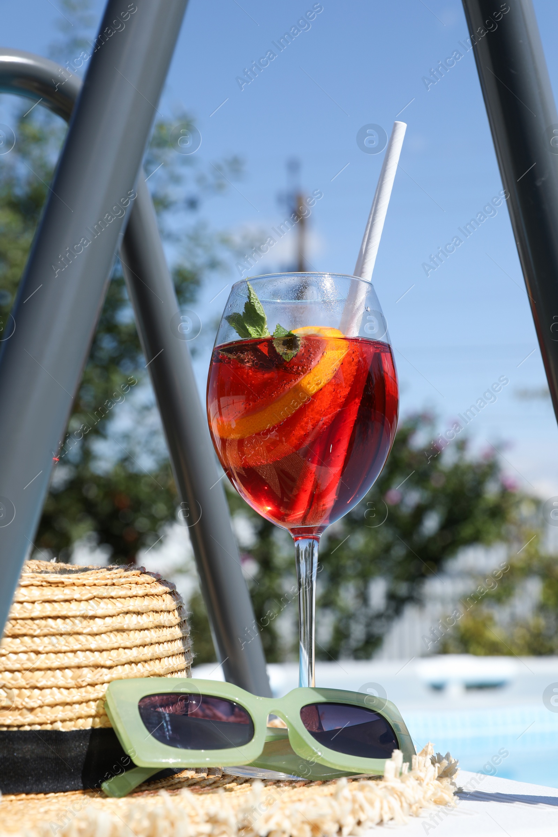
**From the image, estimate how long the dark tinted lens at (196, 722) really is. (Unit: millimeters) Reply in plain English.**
I'd put the dark tinted lens at (196, 722) at 48mm.

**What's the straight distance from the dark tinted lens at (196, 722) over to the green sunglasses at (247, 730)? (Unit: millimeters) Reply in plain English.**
Straight line: 22mm.

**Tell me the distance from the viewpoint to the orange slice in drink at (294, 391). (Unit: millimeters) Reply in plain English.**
It's about 479mm away.

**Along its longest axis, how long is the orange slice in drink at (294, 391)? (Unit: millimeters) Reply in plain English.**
It comes to about 72mm.

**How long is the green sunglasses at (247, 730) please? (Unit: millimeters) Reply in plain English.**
Somewhere around 127mm.

